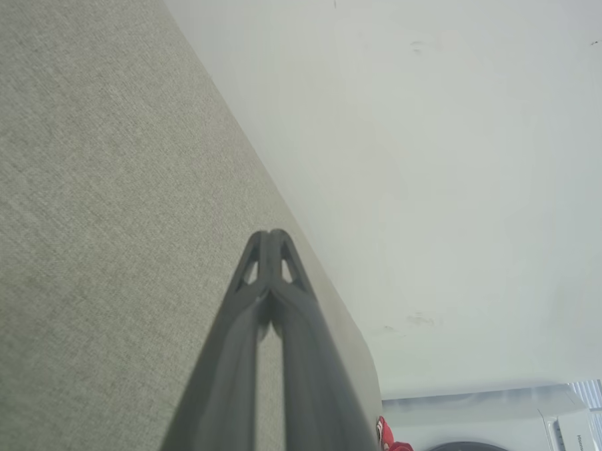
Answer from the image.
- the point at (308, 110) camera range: 57.9cm
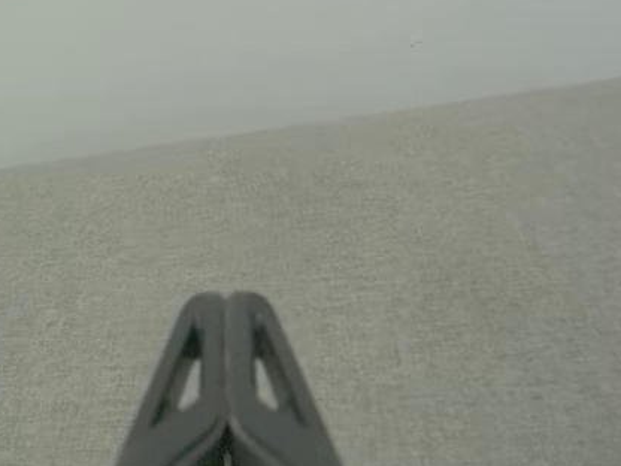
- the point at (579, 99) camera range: 46.0cm
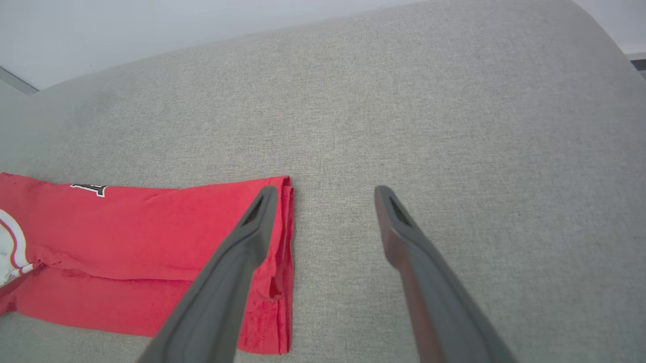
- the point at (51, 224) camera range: 27.3cm
